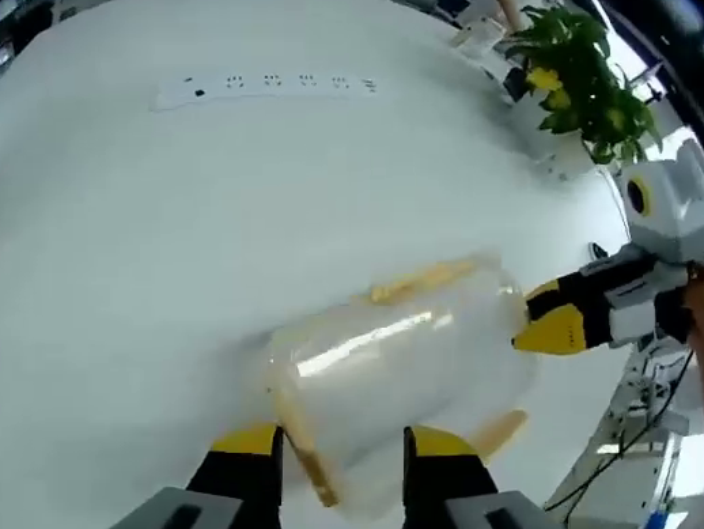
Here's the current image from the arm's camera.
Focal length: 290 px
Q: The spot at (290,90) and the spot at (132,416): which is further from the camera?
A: The spot at (290,90) is further away.
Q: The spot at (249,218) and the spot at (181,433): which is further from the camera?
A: The spot at (249,218) is further away.
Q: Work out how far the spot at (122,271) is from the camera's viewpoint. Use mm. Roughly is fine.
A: 165 mm, roughly.
